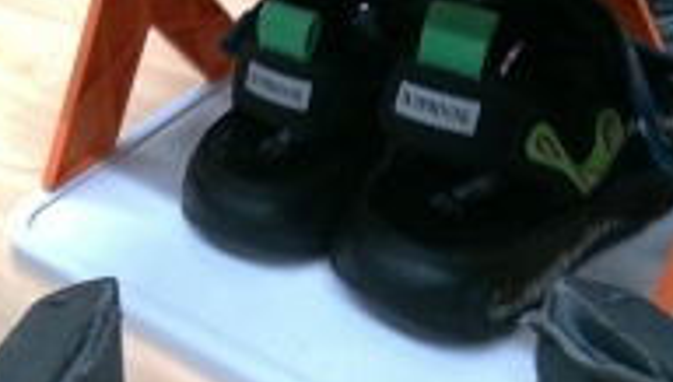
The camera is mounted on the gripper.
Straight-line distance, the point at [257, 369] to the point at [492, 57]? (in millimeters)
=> 120 mm
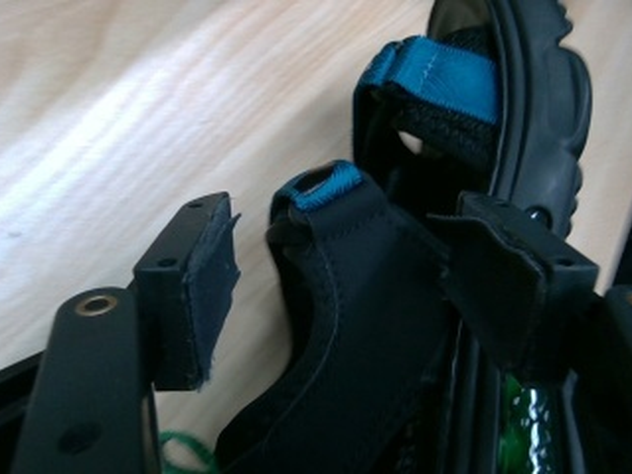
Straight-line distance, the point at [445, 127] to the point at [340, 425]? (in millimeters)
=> 86 mm
